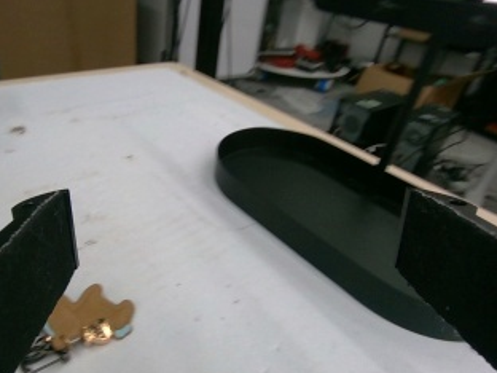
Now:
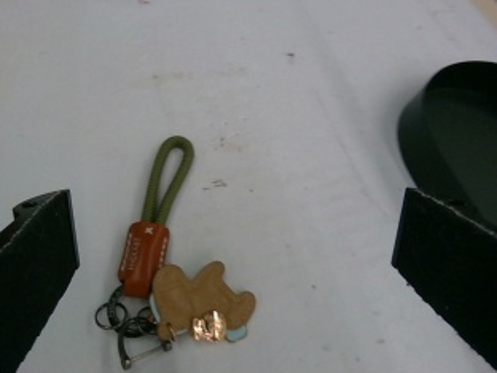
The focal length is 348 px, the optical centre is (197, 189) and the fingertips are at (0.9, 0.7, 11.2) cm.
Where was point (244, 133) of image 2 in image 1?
[104, 208]
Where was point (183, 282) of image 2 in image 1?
[70, 305]
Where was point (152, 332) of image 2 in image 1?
[48, 348]
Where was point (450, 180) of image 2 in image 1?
[261, 200]
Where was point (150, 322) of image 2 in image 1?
[47, 342]
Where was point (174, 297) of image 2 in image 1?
[63, 316]
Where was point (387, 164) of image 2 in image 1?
[213, 200]
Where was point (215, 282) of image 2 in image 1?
[96, 299]
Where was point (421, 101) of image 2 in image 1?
[218, 156]
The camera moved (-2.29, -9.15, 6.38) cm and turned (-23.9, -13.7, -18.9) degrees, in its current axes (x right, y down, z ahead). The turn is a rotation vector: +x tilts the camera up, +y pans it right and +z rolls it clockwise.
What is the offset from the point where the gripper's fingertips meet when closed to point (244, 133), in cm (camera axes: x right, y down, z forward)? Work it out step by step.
Same point in image 1: (104, 208)
Lens distortion: small
With the camera's turn undone = (104, 208) rotated by (23.9, 13.7, 18.9) degrees = (209, 41)
Disparity in y = 41 - 133 = -92 px
Pixels from centre = 41 - 189 = -148 px
Depth = (focal length * move down - pixels from centre * move ahead) / disparity = (348 * (-9.15) - (-148) * 6.38) / (-92) = (-3184.2 - (-944.24)) / (-92) = -2239.96 / (-92) = 24.3 cm
Right of the camera = (x - centre x) * depth / focal length = (244 - 197) * 24.3 / 348 = 3.3 cm
Down from the camera = (y - centre y) * depth / focal length = (133 - 189) * 24.3 / 348 = -3.9 cm
From the fingertips = (right, down, depth) - fingertips = (3.3, -3.9, 24.3) - (0.9, 0.7, 11.2) = (2.4, -4.6, 13.1) cm
Would the fingertips close on that exact spot? no
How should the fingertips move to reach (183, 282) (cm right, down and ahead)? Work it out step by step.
Same point in image 1: (70, 305)
Lens distortion: small
With the camera's turn undone = (70, 305) rotated by (23.9, 13.7, 18.9) degrees = (155, 125)
Disparity in y = 125 - 282 = -157 px
Pixels from centre = 125 - 189 = -64 px
Depth = (focal length * move down - pixels from centre * move ahead) / disparity = (348 * (-9.15) - (-64) * 6.38) / (-157) = (-3184.2 - (-408.32)) / (-157) = -2775.88 / (-157) = 17.7 cm
Right of the camera = (x - centre x) * depth / focal length = (183 - 197) * 17.7 / 348 = -0.7 cm
Down from the camera = (y - centre y) * depth / focal length = (282 - 189) * 17.7 / 348 = 4.7 cm
From the fingertips = (right, down, depth) - fingertips = (-0.7, 4.7, 17.7) - (0.9, 0.7, 11.2) = (-1.6, 4.0, 6.5) cm
Would the fingertips close on that exact spot? no
